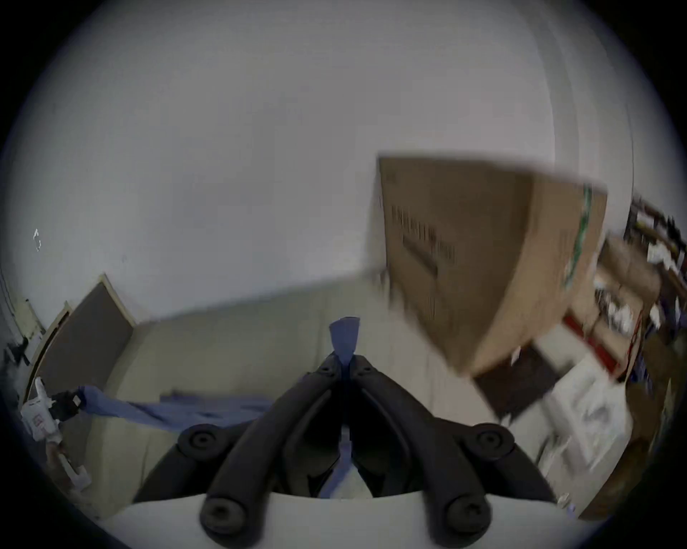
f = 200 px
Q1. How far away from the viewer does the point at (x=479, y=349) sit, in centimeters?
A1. 33.1 cm

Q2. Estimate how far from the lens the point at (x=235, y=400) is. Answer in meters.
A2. 0.427 m

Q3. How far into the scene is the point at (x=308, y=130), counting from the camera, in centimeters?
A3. 57.3 cm

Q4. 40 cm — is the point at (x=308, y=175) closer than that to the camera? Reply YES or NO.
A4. NO

